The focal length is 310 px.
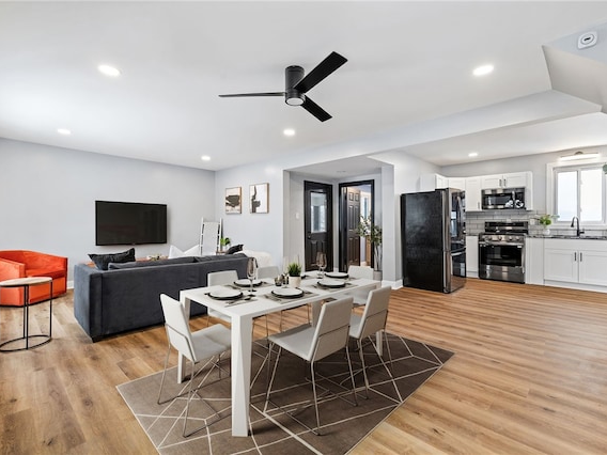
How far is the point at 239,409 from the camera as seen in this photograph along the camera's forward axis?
6.01ft

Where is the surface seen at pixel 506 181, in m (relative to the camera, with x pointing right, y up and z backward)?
(4.17, 0.96, -6.35)

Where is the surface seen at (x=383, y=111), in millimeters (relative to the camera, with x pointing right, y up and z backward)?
(972, 1414, -3773)

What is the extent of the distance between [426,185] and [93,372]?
5752 mm

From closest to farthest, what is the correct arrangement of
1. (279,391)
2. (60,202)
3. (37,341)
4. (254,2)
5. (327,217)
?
(254,2), (279,391), (37,341), (60,202), (327,217)

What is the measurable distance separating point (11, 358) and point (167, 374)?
60.7 inches

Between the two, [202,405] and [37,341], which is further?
[37,341]

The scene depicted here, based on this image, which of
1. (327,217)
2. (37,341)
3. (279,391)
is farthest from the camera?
(327,217)

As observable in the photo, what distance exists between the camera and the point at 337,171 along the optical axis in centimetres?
651

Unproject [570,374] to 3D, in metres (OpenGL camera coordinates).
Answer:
(2.19, -1.21, -2.53)

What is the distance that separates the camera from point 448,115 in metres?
3.90

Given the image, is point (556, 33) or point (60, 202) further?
point (60, 202)

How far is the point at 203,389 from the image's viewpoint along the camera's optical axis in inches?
92.0

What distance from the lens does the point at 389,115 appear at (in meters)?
3.92

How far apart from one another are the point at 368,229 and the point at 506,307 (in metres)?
3.06

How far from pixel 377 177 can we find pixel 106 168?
5.63m

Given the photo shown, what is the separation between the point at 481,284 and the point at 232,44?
5.95 metres

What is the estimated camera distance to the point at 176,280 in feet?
12.4

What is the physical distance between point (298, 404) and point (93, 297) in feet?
7.82

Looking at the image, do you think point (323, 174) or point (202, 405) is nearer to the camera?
point (202, 405)

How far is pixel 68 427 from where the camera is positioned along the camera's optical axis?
6.21 feet

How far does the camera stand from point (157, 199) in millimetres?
6945

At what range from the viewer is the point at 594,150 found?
5638mm
